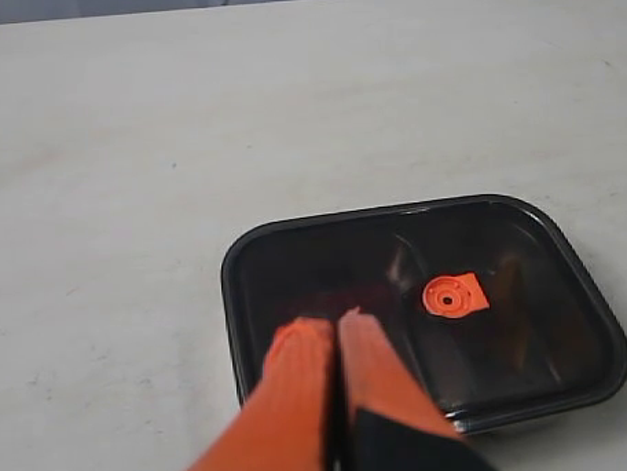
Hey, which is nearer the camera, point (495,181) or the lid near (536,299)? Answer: the lid near (536,299)
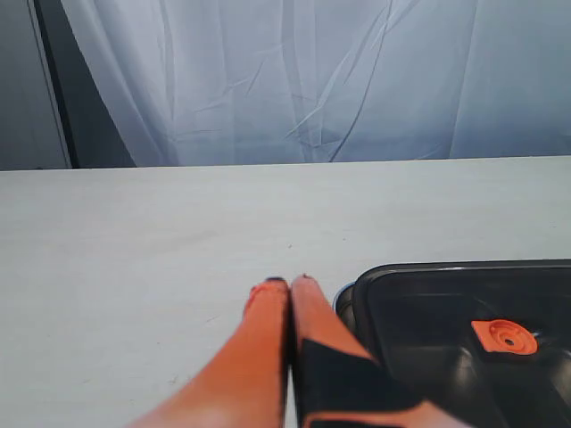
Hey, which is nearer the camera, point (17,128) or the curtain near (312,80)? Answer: the curtain near (312,80)
